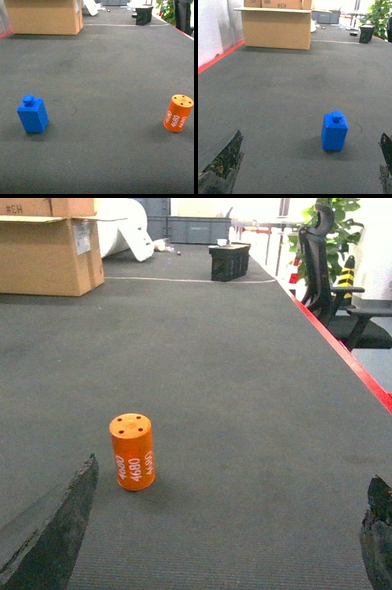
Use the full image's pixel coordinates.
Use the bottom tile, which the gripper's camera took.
the point at (331, 574) / the orange cap @ (132, 452) distance: 8.9 inches
the point at (104, 318) / the point at (338, 481) distance: 30.8 inches
the point at (192, 352) / the point at (188, 489) distance: 16.8 inches
the point at (119, 240) / the point at (77, 332) distance: 51.1 inches
